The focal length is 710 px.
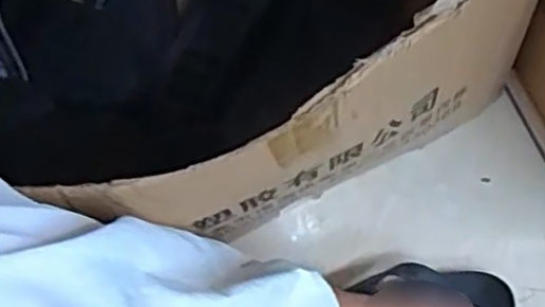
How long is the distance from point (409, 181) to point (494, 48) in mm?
157

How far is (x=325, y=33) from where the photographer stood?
662 millimetres

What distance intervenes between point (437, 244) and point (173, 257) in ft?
1.143

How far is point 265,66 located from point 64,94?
18.1 cm

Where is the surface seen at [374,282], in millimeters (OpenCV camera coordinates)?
(90, 111, 625)

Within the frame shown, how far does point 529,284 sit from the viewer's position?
663 mm

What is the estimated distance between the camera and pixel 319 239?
0.689m

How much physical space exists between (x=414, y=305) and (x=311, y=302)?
5.34 inches

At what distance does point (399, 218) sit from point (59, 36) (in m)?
0.371

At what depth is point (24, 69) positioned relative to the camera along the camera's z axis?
0.688 metres

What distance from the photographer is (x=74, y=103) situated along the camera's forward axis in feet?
2.161

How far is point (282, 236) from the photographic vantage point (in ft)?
2.264

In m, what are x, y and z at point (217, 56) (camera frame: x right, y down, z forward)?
(-0.051, -0.092, 0.677)

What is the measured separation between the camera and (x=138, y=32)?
0.701 meters

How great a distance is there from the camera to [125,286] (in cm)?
32.0

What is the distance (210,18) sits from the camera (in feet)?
2.282

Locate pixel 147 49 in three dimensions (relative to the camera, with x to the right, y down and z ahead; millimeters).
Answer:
(-118, -101, 694)
